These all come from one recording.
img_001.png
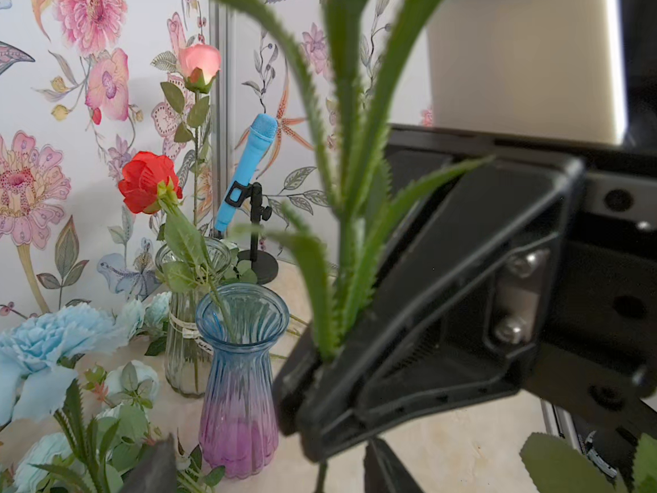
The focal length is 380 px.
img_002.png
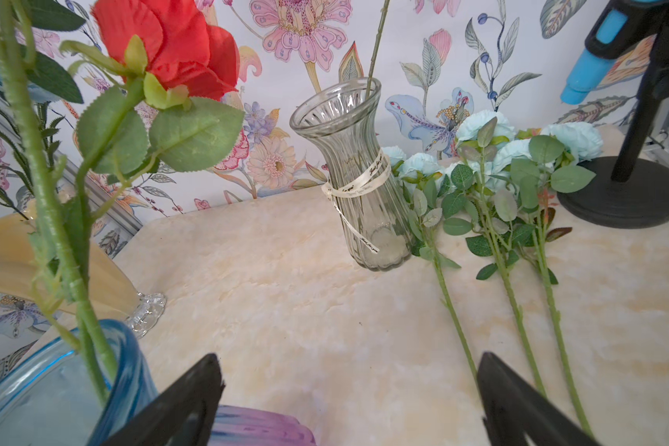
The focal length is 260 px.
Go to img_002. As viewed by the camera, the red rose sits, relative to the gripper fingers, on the left.
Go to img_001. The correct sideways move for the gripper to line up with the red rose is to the left.
